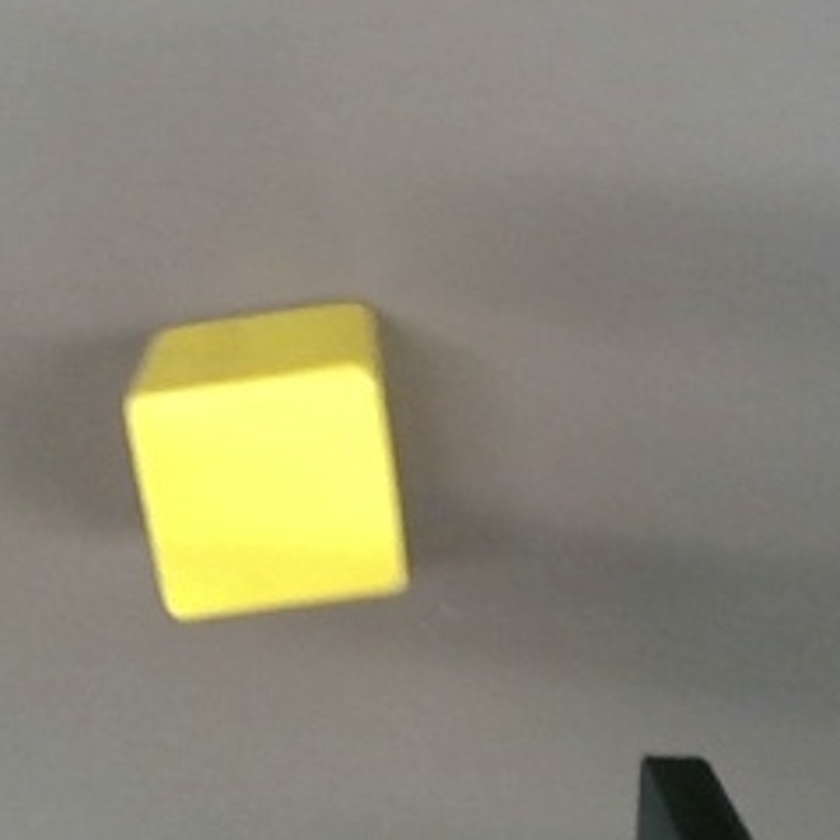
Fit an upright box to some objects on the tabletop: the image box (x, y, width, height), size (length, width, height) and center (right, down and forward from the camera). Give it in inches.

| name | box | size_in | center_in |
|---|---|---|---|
| yellow cube | [126, 304, 280, 316] | [2.1, 2.0, 1.9] | [-1.2, 0.2, 11.5] |

